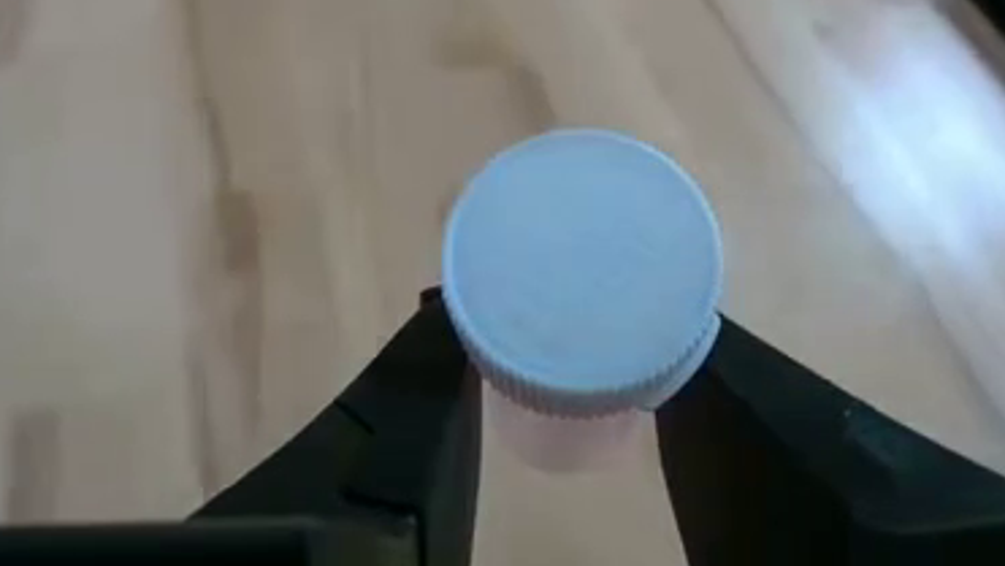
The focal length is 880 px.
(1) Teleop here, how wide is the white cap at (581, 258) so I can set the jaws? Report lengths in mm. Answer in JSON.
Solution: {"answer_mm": 25}
